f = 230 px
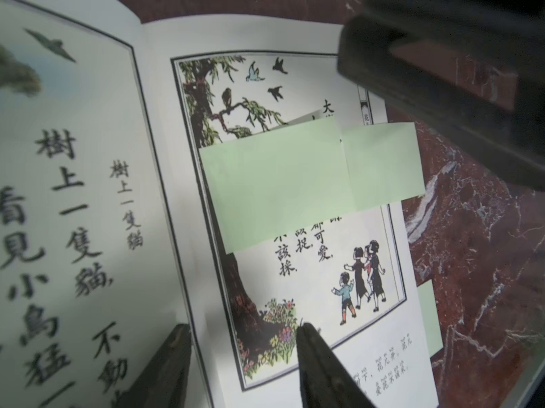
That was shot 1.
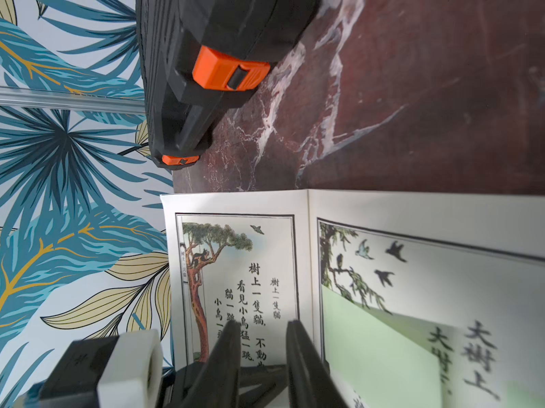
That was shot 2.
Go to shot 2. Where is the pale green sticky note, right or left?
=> Right.
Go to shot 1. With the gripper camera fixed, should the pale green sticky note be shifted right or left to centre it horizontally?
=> Left.
